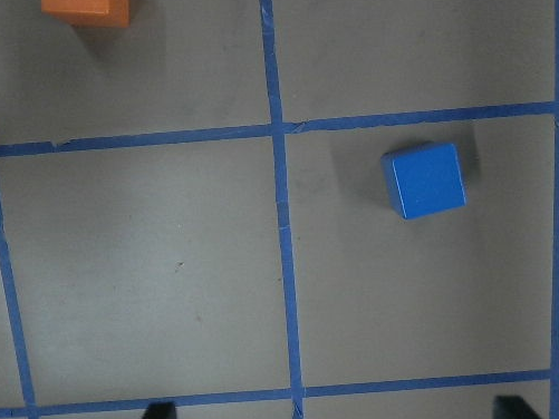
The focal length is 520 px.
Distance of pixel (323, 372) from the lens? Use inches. 18.4 inches
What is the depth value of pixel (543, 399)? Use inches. 18.4 inches
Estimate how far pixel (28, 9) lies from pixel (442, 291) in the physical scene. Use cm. 42.0 centimeters
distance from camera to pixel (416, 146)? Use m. 0.435 meters
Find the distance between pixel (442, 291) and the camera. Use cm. 45.4 centimeters
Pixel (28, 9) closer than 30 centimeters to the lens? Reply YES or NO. NO
